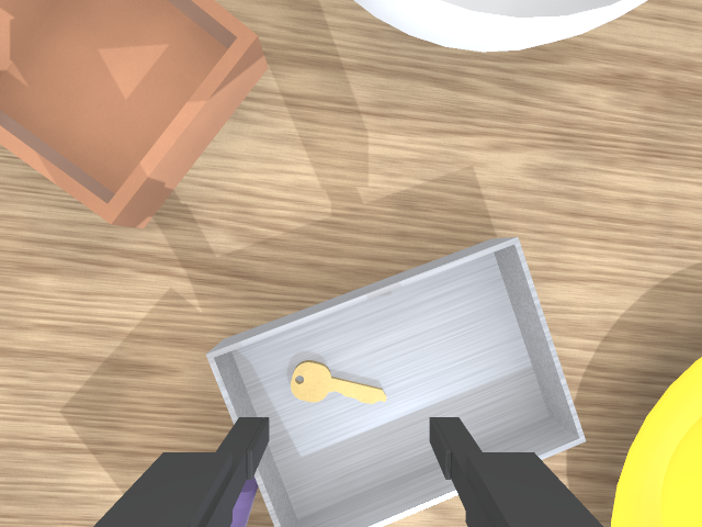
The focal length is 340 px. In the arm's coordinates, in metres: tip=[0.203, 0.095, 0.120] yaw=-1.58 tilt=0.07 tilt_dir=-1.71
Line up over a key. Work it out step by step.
Key: pixel (327, 383)
Spot straight below the gripper: (344, 394)
Offset right in the image: about -0.008 m
Offset up in the image: about 0.005 m
Image right, in the arm's axes = (cos(yaw), sin(yaw)) = (cos(-1.58), sin(-1.58)) = (-0.009, -1.000)
Image up, in the arm's axes = (-sin(yaw), cos(yaw)) = (1.000, -0.009)
Move = offset right * image right + offset up * image up = -0.008 * (-0.009, -1.000) + 0.005 * (1.000, -0.009) = (0.005, 0.008) m
Goal = tip + move = (0.203, 0.095) + (0.005, 0.008) = (0.208, 0.103) m
Distance to move = sqrt(0.005^2 + 0.008^2) = 0.009 m
Lined up before moving (within 0.02 m)? 0.009 < 0.02, so yes
